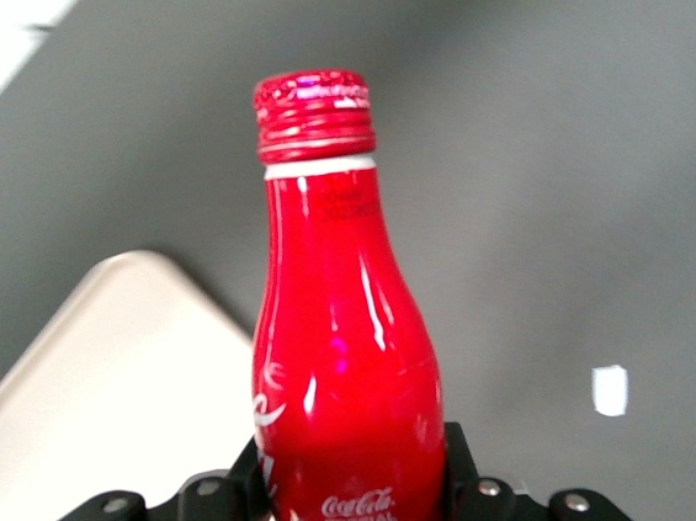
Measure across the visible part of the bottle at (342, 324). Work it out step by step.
True span ≈ 4.1 cm
Opposite edges: (256, 329), (422, 320)
Apparent span = sqrt((422 - 256)^2 + (329 - 320)^2) = 166 px
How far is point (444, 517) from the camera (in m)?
0.126
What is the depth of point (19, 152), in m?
0.331
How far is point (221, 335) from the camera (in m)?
0.324
